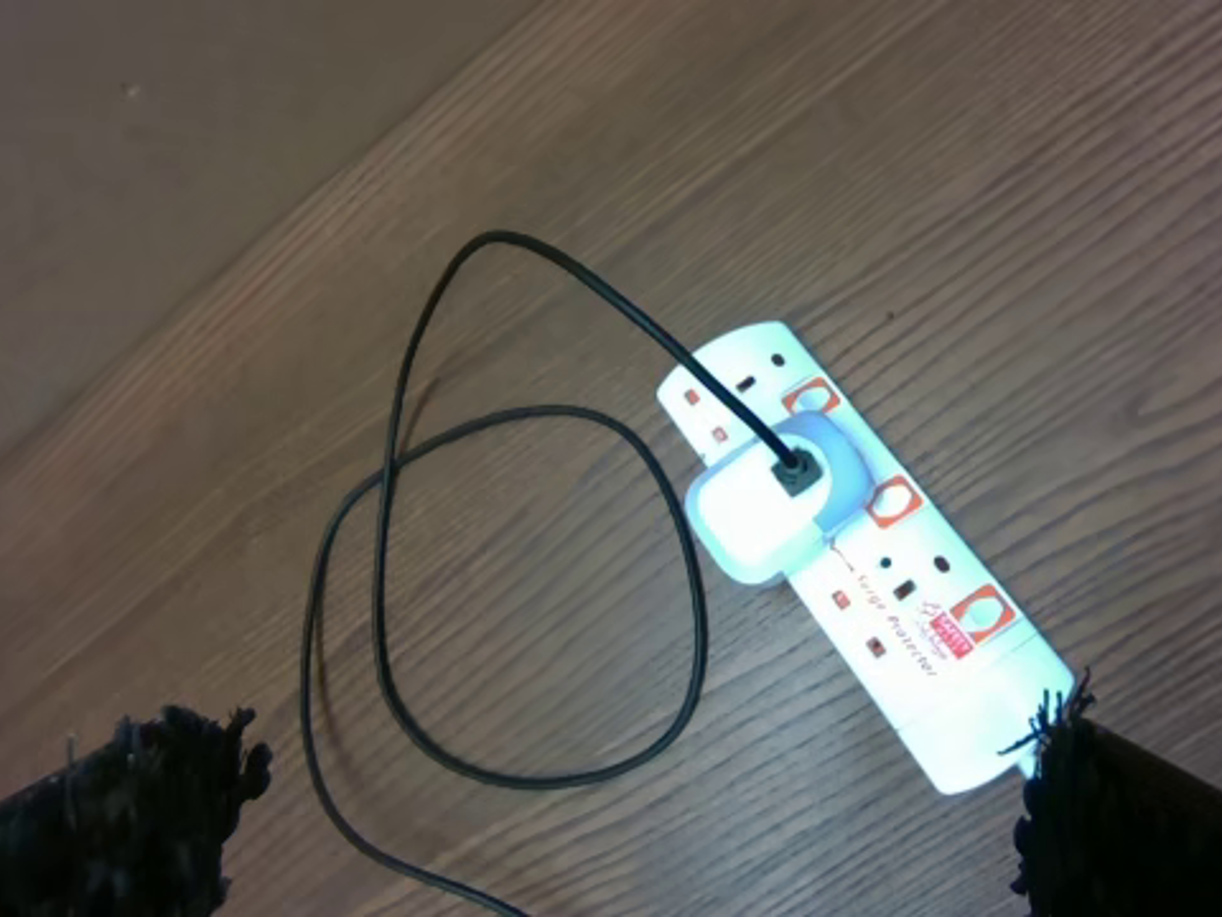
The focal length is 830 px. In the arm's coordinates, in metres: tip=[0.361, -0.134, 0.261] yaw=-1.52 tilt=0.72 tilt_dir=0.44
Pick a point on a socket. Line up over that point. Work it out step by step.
Socket: at (925, 648)
Where the gripper would land: (845, 679)
Gap right in the picture ≈ 0.033 m
Gap up in the picture ≈ 0.013 m
Picture right, in the arm's axes = (cos(yaw), sin(yaw)) = (cos(-1.52), sin(-1.52)) = (0.051, -0.999)
Picture up, in the arm's axes = (-sin(yaw), cos(yaw)) = (0.999, 0.051)
Move = gap right * picture right + gap up * picture up = 0.033 * (0.051, -0.999) + 0.013 * (0.999, 0.051) = (0.015, -0.032) m
Target = tip + move = (0.361, -0.134) + (0.015, -0.032) = (0.376, -0.166) m
Length of the move = sqrt(0.015^2 + (-0.032)^2) = 0.035 m
Already lined up (within 0.02 m)? 0.035 >= 0.02, so no
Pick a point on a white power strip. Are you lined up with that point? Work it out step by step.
White power strip: at (905, 587)
Where the gripper would land: (845, 679)
Gap right in the picture ≈ 0.026 m
Gap up in the picture ≈ 0.036 m
Picture right, in the arm's axes = (cos(yaw), sin(yaw)) = (cos(-1.52), sin(-1.52)) = (0.051, -0.999)
Picture up, in the arm's axes = (-sin(yaw), cos(yaw)) = (0.999, 0.051)
Move = gap right * picture right + gap up * picture up = 0.026 * (0.051, -0.999) + 0.036 * (0.999, 0.051) = (0.037, -0.024) m
Target = tip + move = (0.361, -0.134) + (0.037, -0.024) = (0.398, -0.158) m
Length of the move = sqrt(0.037^2 + (-0.024)^2) = 0.044 m
Lined up (within 0.02 m)? 0.044 >= 0.02, so no
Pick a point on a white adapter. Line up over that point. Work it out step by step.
White adapter: at (744, 510)
Where the gripper would land: (845, 679)
Gap right in the picture ≈ -0.030 m
Gap up in the picture ≈ 0.064 m
Picture right, in the arm's axes = (cos(yaw), sin(yaw)) = (cos(-1.52), sin(-1.52)) = (0.051, -0.999)
Picture up, in the arm's axes = (-sin(yaw), cos(yaw)) = (0.999, 0.051)
Move = gap right * picture right + gap up * picture up = -0.030 * (0.051, -0.999) + 0.064 * (0.999, 0.051) = (0.062, 0.033) m
Target = tip + move = (0.361, -0.134) + (0.062, 0.033) = (0.423, -0.101) m
Length of the move = sqrt(0.062^2 + 0.033^2) = 0.070 m
Already lined up (within 0.02 m)? 0.070 >= 0.02, so no
